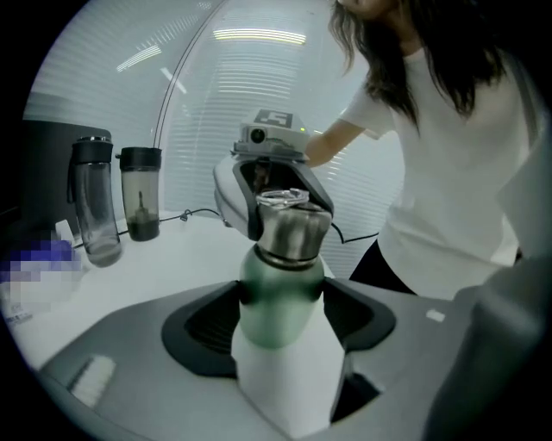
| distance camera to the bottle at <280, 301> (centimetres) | 9 |
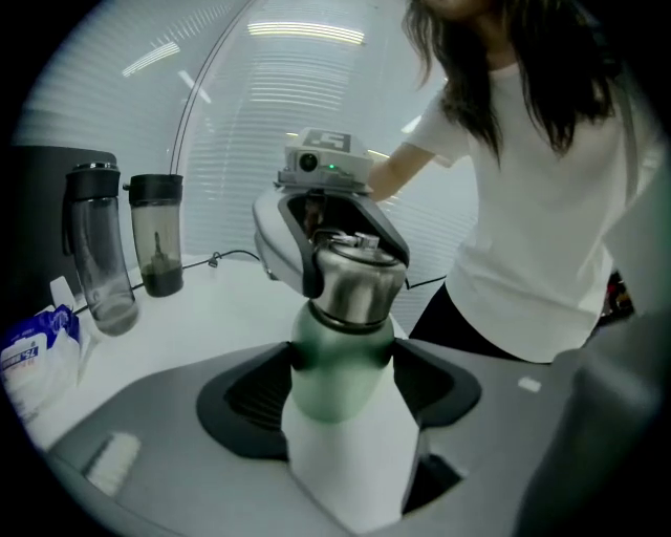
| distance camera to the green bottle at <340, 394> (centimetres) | 9 |
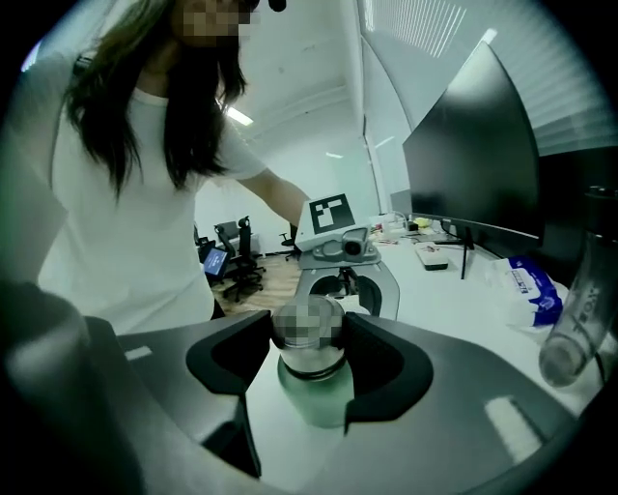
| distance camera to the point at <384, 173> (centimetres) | 171 |
